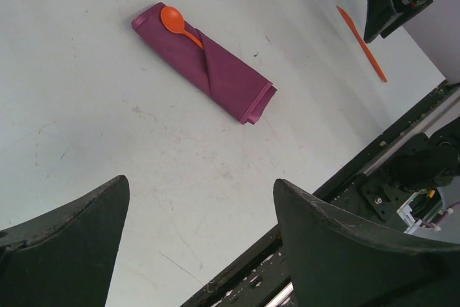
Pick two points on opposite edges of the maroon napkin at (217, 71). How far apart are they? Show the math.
Actual span ≈ 24.9 cm
Edges: (142, 12), (264, 109)
Span in the image = sqrt((264 - 142)^2 + (109 - 12)^2) = 156 px
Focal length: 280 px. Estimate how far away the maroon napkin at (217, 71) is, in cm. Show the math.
Distance from the camera = focal length * actual span / span in the image = 280 * 24.9 / 156 = 44.7 cm
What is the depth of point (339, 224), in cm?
8.6
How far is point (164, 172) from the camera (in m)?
0.41
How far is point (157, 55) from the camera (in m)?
0.46
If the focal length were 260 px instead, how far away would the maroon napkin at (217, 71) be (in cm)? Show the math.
Distance from the camera = focal length * actual span / span in the image = 260 * 24.9 / 156 = 41.5 cm
